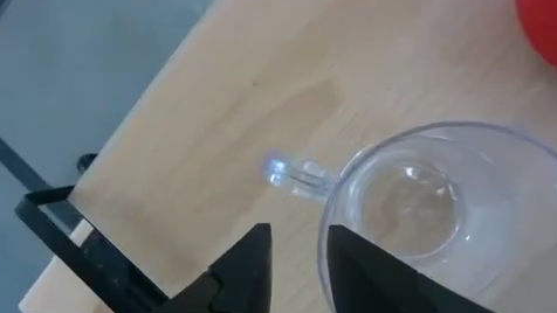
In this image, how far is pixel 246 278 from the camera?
70 millimetres

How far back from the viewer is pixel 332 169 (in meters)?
0.225

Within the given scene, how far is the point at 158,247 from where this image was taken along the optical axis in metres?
0.247

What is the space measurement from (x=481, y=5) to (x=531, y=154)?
0.082 metres

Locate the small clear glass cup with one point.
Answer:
[461,217]

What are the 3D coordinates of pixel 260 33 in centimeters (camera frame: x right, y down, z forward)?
(-1.1, -7.2, 22.4)

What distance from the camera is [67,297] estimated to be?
41.2 cm

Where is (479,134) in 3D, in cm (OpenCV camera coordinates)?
(10.8, -1.1, 20.8)

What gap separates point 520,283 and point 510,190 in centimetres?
5.1

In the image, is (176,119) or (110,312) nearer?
(176,119)

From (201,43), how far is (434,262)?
0.186 metres

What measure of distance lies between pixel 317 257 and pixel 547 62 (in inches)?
6.25

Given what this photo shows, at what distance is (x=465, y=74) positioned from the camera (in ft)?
0.685

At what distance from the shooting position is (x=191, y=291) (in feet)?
0.213

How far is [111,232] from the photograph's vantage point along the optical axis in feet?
0.814

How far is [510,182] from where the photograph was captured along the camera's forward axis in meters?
0.204

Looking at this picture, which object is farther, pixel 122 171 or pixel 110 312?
pixel 110 312
